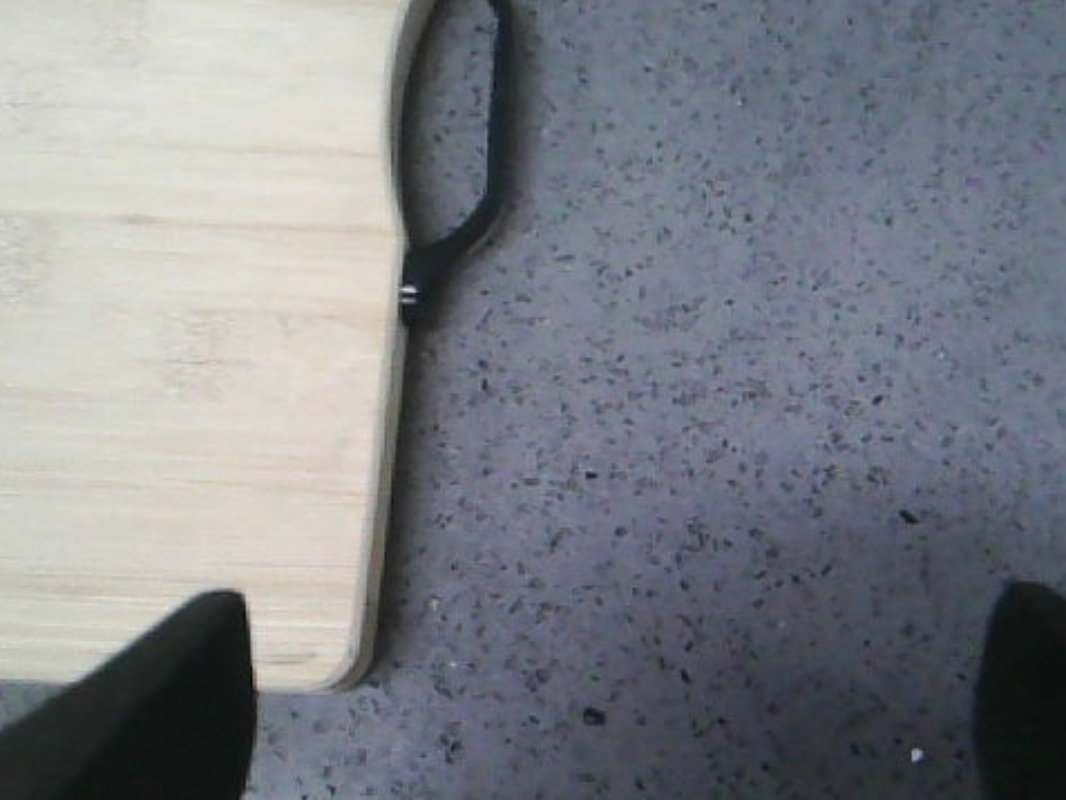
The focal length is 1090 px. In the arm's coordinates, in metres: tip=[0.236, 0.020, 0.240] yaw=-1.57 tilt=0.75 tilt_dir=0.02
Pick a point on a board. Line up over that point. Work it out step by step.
Board: pixel (159, 224)
Where the gripper would land: (653, 738)
Offset right in the picture ≈ -0.108 m
Offset up in the picture ≈ 0.112 m
Picture right, in the arm's axes = (cos(yaw), sin(yaw)) = (cos(-1.57), sin(-1.57)) = (0.001, -1.000)
Picture up, in the arm's axes = (-sin(yaw), cos(yaw)) = (1.000, 0.001)
Move = offset right × picture right + offset up × picture up = -0.108 × (0.001, -1.000) + 0.112 × (1.000, 0.001) = (0.112, 0.108) m
Target = tip + move = (0.236, 0.020) + (0.112, 0.108) = (0.348, 0.128) m
Distance to move = √(0.112² + 0.108²) = 0.156 m
Lined up to begin with (within 0.02 m)? 0.156 ≥ 0.02, so no
